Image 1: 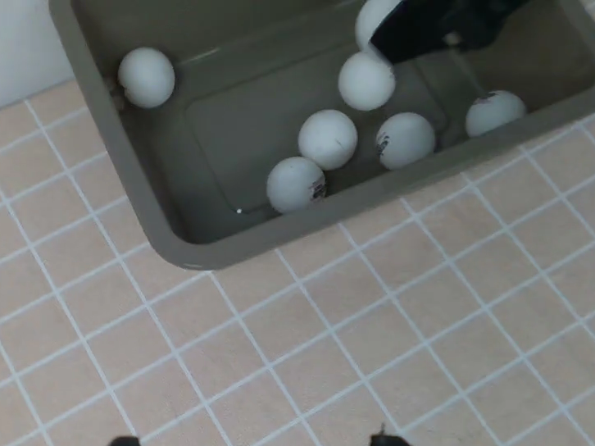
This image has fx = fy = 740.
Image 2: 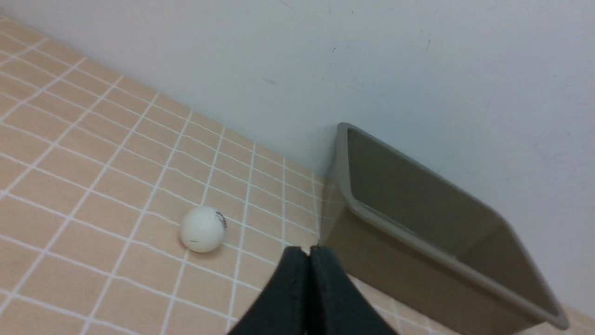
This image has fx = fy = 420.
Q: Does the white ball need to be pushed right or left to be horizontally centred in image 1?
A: right
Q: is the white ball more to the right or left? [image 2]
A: left
